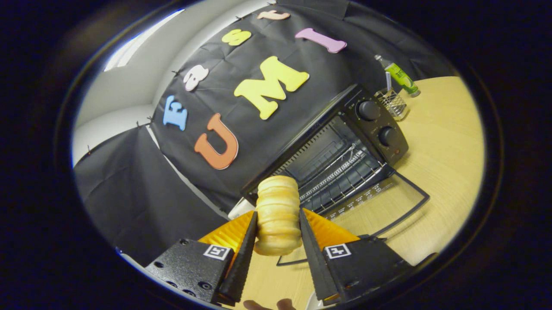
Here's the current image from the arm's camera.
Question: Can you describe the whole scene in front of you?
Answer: Your gripper is holding a tan, ridged object in front of a black toaster oven with its door open on a light wooden table. Behind it, colourful letters are fixed to a black cloth backdrop, and a green bottle-like item stands near the oven.

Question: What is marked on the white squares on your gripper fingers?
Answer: Each white square has a black, blocky marker pattern printed on it.

Question: depth from camera for point (249, 104)
Roughly is fine.
Answer: 685 mm.

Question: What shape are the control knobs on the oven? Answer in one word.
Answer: Round

Question: Find the depth of the tan ridged bread roll at (278, 213). Roughly is fine.
Answer: 124 mm.

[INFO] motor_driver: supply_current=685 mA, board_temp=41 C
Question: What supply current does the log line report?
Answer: The log line reports a supply current of 685 mA.

